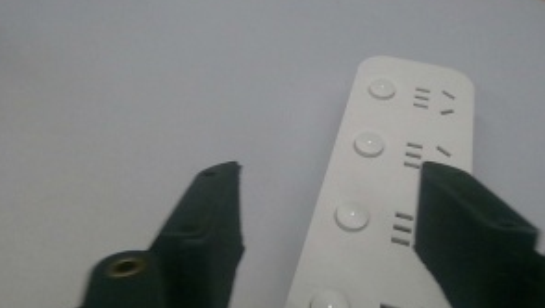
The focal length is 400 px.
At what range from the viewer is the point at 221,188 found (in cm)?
8.7

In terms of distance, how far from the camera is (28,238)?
7.92 inches

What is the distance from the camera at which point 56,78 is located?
276 mm

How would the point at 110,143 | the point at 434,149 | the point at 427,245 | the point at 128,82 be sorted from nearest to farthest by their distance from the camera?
the point at 427,245, the point at 434,149, the point at 110,143, the point at 128,82

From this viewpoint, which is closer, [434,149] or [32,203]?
[434,149]

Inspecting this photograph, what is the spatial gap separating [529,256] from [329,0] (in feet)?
0.973

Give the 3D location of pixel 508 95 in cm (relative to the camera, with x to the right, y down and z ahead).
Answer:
(15.4, -3.8, 25.6)

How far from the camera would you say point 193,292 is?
0.072m

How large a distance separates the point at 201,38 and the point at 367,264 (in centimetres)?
21.5

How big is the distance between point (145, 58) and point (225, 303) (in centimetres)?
24.1

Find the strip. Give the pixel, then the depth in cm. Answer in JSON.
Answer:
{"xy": [386, 223], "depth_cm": 16.6}

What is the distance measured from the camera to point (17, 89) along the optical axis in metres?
0.269

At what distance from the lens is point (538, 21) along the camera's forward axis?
0.305 m

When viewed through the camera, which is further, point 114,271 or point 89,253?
point 89,253

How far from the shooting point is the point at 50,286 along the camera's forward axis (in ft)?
0.608

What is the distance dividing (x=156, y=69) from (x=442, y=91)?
7.25 inches

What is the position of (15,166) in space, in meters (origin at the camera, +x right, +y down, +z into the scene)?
(-0.144, 0.007, 0.230)

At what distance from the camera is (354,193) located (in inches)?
6.94
